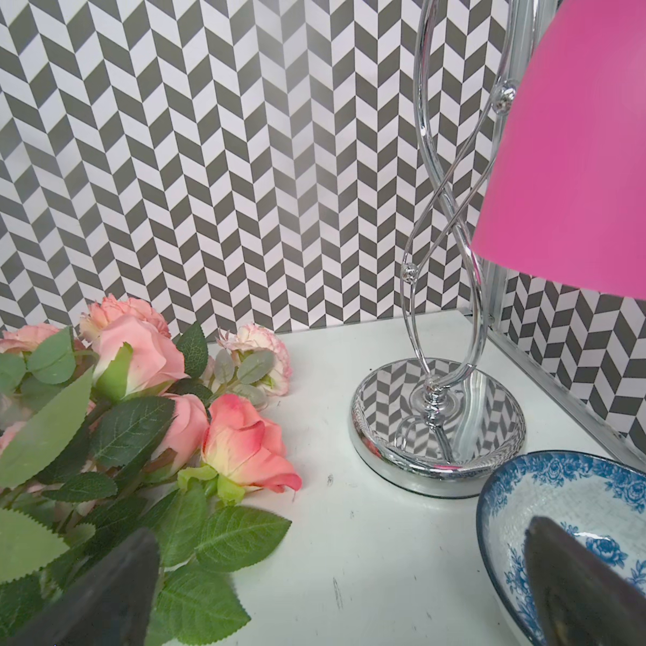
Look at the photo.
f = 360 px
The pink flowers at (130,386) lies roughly 7.8 in from the fingertips.
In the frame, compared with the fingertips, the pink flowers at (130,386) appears higher.
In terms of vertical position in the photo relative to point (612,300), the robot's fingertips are further down.
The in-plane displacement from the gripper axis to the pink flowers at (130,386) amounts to 4.9 in left and 2.2 in down.
